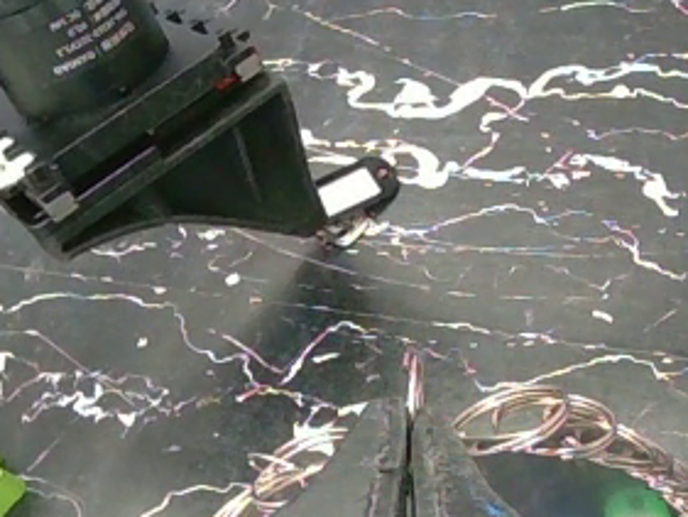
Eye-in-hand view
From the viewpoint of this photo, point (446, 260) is 0.409 meters away.
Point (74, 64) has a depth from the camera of 0.309 meters.
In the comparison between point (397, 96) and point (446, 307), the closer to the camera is point (446, 307).
